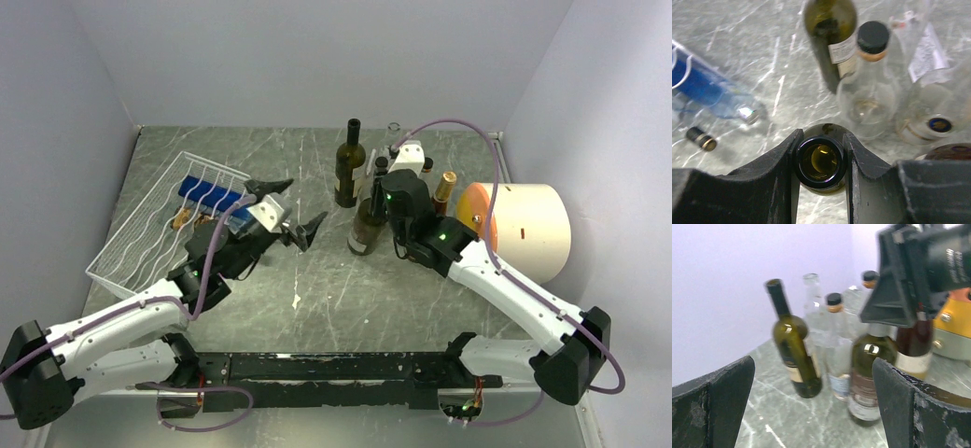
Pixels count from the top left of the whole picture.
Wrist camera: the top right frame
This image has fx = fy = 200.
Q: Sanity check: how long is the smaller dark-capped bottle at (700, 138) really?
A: About 61 millimetres.
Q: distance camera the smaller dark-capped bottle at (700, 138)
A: The camera is 373 millimetres from the smaller dark-capped bottle at (700, 138).
